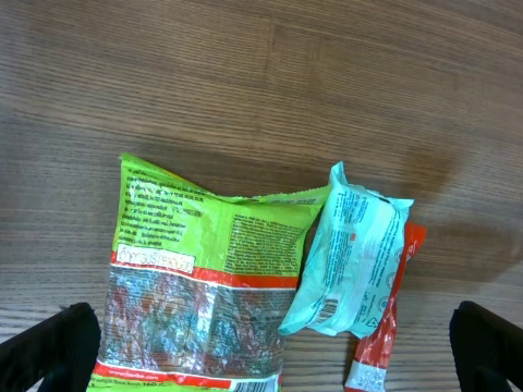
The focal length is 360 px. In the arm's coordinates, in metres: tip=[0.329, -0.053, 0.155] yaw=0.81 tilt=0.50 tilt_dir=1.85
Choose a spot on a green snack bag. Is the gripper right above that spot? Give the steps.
Green snack bag: pixel (206, 255)
Spot straight below the gripper: (218, 241)
Offset right in the picture ≈ -0.008 m
Offset up in the picture ≈ -0.009 m
Picture right, in the arm's axes = (cos(yaw), sin(yaw)) = (cos(0.81), sin(0.81)) = (0.689, 0.724)
Picture up, in the arm's axes = (-sin(yaw), cos(yaw)) = (-0.724, 0.689)
Move = offset right * picture right + offset up * picture up = -0.008 * (0.689, 0.724) + (-0.009) * (-0.724, 0.689) = (0.001, -0.012) m
Target = tip + move = (0.329, -0.053) + (0.001, -0.012) = (0.330, -0.065) m
Distance to move = sqrt(0.001^2 + (-0.012)^2) = 0.012 m
Lined up (within 0.02 m)? 0.012 < 0.02, so yes
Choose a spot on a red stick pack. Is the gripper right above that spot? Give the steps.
Red stick pack: pixel (374, 352)
Spot straight below the gripper: (218, 241)
Offset right in the picture ≈ 0.126 m
Offset up in the picture ≈ -0.097 m
Picture right, in the arm's axes = (cos(yaw), sin(yaw)) = (cos(0.81), sin(0.81)) = (0.689, 0.724)
Picture up, in the arm's axes = (-sin(yaw), cos(yaw)) = (-0.724, 0.689)
Move = offset right * picture right + offset up * picture up = 0.126 * (0.689, 0.724) + (-0.097) * (-0.724, 0.689) = (0.157, 0.024) m
Target = tip + move = (0.329, -0.053) + (0.157, 0.024) = (0.486, -0.029) m
Distance to move = sqrt(0.157^2 + 0.024^2) = 0.159 m
Lined up (within 0.02 m)? 0.159 >= 0.02, so no
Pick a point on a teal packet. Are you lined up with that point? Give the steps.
Teal packet: pixel (339, 304)
Spot straight below the gripper: (218, 241)
Offset right in the picture ≈ 0.083 m
Offset up in the picture ≈ -0.047 m
Picture right, in the arm's axes = (cos(yaw), sin(yaw)) = (cos(0.81), sin(0.81)) = (0.689, 0.724)
Picture up, in the arm's axes = (-sin(yaw), cos(yaw)) = (-0.724, 0.689)
Move = offset right * picture right + offset up * picture up = 0.083 * (0.689, 0.724) + (-0.047) * (-0.724, 0.689) = (0.091, 0.028) m
Target = tip + move = (0.329, -0.053) + (0.091, 0.028) = (0.420, -0.025) m
Distance to move = sqrt(0.091^2 + 0.028^2) = 0.095 m
Lined up (within 0.02 m)? 0.095 >= 0.02, so no
